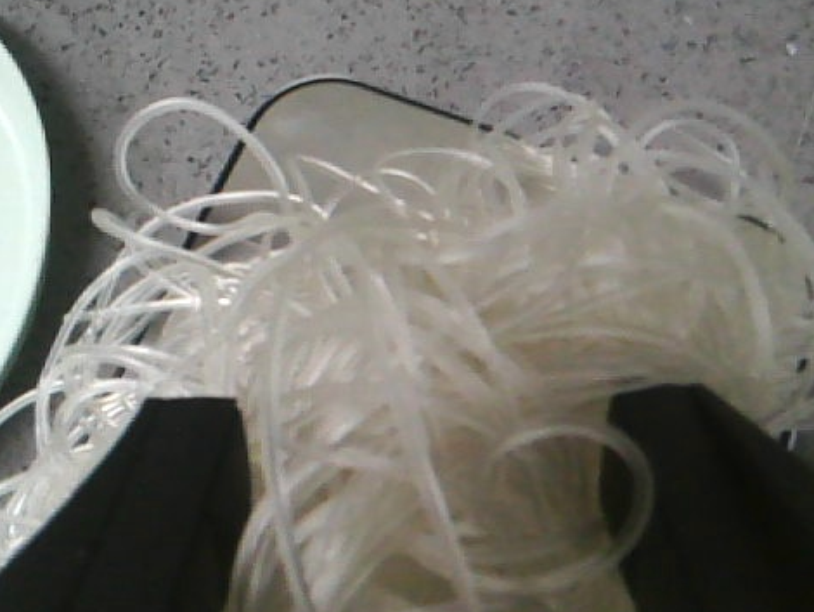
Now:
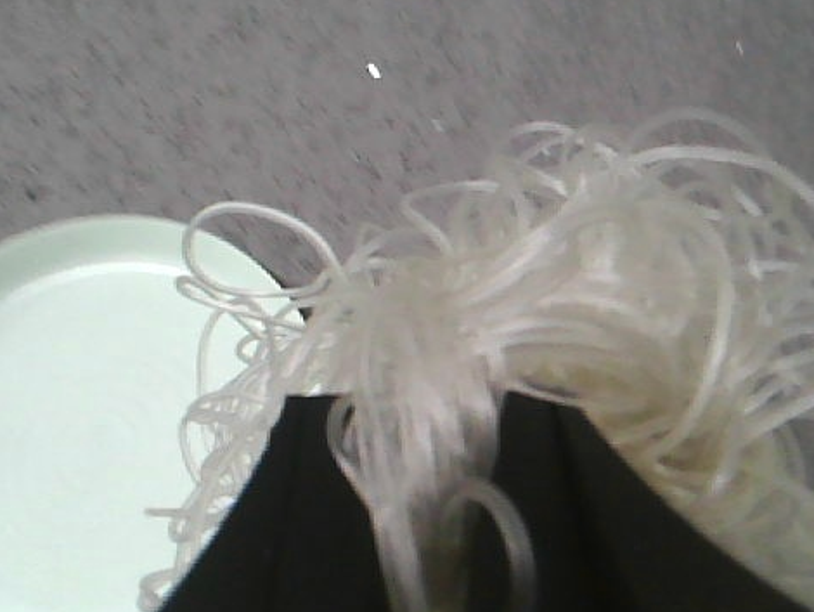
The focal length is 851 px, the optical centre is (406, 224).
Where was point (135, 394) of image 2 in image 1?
out of view
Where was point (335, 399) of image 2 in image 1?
on the gripper
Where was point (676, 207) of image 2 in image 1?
moved
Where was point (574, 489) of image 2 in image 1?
on the gripper
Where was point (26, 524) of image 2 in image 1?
out of view
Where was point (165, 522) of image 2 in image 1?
out of view
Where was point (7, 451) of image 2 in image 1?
out of view
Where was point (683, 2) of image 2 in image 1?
out of view
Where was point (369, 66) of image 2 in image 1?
out of view
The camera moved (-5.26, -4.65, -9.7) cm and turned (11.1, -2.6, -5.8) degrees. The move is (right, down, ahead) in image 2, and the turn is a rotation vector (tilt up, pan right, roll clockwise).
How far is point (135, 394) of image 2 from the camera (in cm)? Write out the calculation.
In image 1: out of view, so can't triangulate
Depth by eye ≈ 33.6 cm
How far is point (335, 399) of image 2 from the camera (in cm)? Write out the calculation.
In image 1: it moves with the camera, so can't triangulate
Depth by eye ≈ 11.1 cm
